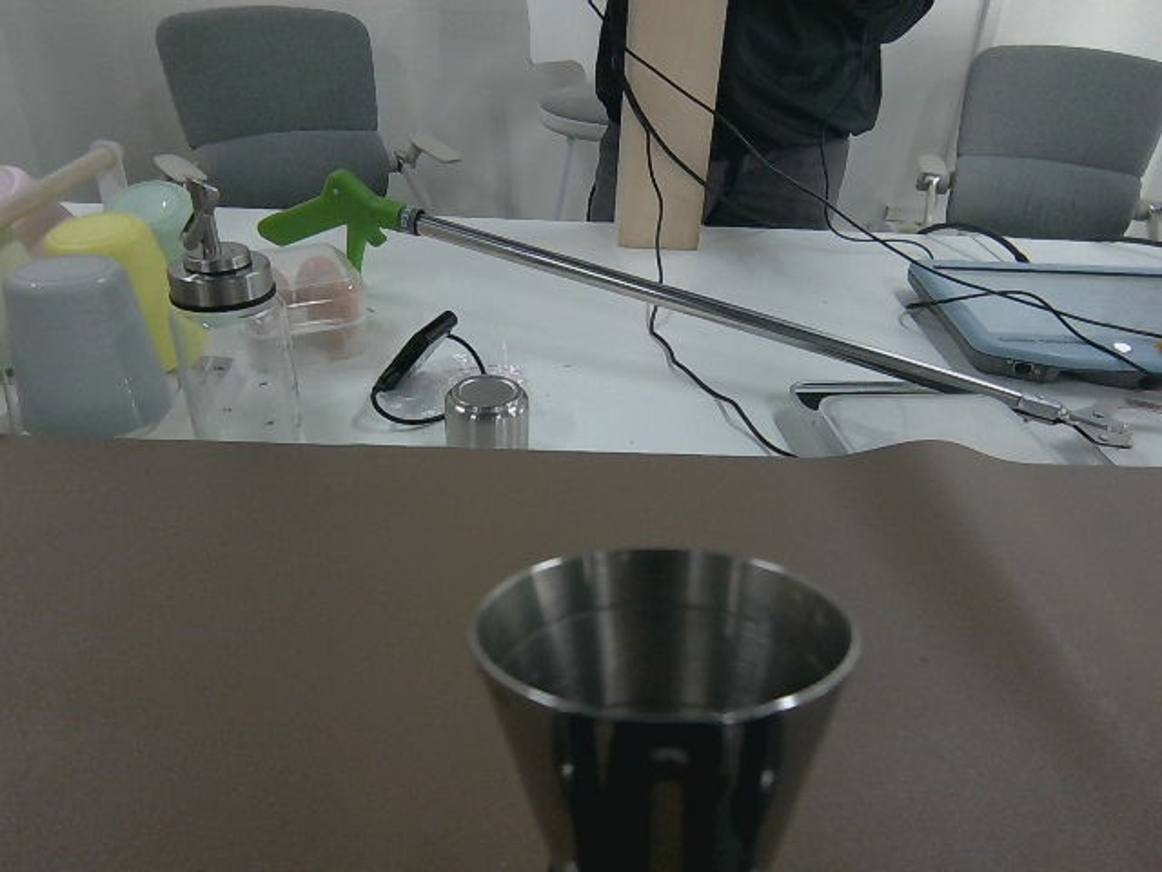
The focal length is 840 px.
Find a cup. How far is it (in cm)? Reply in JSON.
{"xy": [676, 736], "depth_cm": 14.5}
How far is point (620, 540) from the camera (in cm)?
36.1
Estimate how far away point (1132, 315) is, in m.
0.801
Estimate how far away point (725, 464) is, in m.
0.414
